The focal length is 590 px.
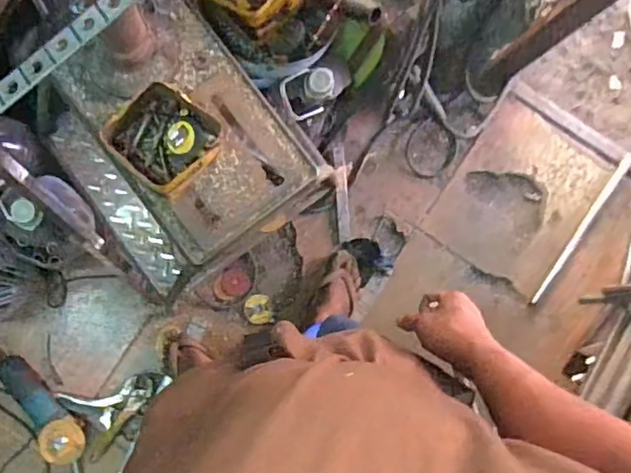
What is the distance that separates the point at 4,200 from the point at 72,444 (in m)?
0.556

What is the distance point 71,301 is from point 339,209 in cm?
62.9

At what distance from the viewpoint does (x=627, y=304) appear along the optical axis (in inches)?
47.60

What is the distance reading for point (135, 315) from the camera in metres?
1.247

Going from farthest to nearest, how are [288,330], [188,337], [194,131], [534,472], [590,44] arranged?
[590,44], [188,337], [194,131], [288,330], [534,472]

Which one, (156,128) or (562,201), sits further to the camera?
(562,201)

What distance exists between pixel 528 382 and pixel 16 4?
88.9 cm

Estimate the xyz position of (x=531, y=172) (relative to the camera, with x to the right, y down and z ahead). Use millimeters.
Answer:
(482, -141, 1438)

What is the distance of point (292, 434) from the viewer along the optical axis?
29.3cm

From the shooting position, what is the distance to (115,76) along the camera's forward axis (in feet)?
2.693

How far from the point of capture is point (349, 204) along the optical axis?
1.351 metres

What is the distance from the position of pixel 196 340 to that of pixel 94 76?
63.1cm

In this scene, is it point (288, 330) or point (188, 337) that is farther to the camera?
point (188, 337)

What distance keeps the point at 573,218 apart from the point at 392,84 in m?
0.609

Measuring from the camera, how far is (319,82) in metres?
1.021

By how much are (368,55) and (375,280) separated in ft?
1.652

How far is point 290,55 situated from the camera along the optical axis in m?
0.981

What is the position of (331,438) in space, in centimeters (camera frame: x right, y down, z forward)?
(0.8, 10.0, 28.7)

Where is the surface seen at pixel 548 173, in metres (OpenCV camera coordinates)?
(0.521, -0.139, 1.446)

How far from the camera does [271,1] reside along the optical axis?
88.6 cm

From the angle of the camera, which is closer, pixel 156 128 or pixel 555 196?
pixel 156 128

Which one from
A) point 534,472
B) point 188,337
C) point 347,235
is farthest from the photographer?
point 347,235

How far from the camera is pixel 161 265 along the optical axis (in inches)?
41.23
